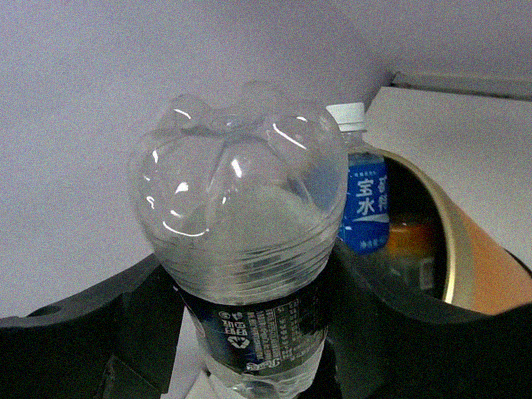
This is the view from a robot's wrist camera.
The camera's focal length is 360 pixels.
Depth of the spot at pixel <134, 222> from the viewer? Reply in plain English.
The z-distance from the camera to the spot at pixel <134, 222> is 22.6 in.
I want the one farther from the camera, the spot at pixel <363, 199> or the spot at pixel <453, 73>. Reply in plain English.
Comparing the spot at pixel <363, 199> with the spot at pixel <453, 73>, the object at greater depth is the spot at pixel <453, 73>.
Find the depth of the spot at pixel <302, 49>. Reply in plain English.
Looking through the camera, the spot at pixel <302, 49> is about 23.4 in away.
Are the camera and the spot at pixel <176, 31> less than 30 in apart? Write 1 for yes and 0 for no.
1
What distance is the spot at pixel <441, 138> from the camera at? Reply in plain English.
The distance from the camera to the spot at pixel <441, 138> comes out to 21.9 in.
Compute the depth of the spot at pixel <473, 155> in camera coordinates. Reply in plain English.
Judging by eye, the spot at pixel <473, 155> is 19.9 in from the camera.
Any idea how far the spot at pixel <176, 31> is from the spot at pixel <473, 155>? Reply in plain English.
As the crow flies, the spot at pixel <176, 31> to the spot at pixel <473, 155> is 18.2 in.
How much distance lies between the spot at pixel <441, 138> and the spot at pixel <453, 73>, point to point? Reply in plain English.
Straight-line distance, the spot at pixel <441, 138> to the spot at pixel <453, 73>: 5.1 in.
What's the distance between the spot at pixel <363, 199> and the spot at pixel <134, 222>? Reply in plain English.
A straight line from the spot at pixel <363, 199> to the spot at pixel <134, 222> would be 16.6 in long.
